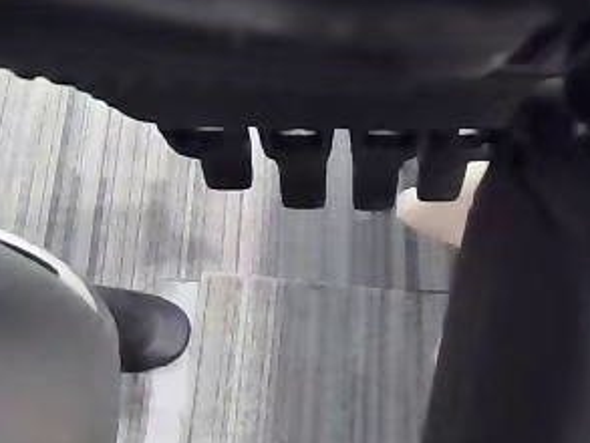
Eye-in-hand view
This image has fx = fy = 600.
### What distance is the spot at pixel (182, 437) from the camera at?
~56 centimeters

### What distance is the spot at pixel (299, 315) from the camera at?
~60 centimeters

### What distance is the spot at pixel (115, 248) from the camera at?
~62 centimeters

